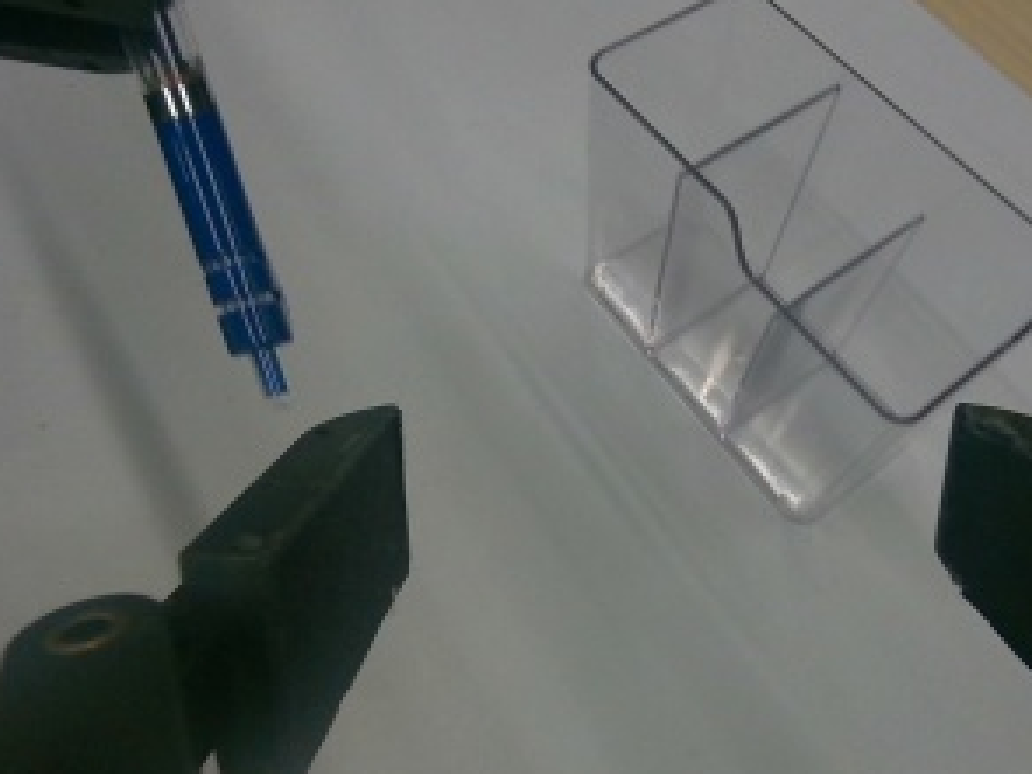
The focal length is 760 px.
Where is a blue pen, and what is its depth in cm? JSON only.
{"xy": [246, 295], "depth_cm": 13.5}
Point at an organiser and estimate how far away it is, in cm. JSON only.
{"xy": [771, 313], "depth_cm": 19.6}
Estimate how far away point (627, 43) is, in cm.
21.0
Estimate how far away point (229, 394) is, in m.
0.268
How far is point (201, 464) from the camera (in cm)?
25.7
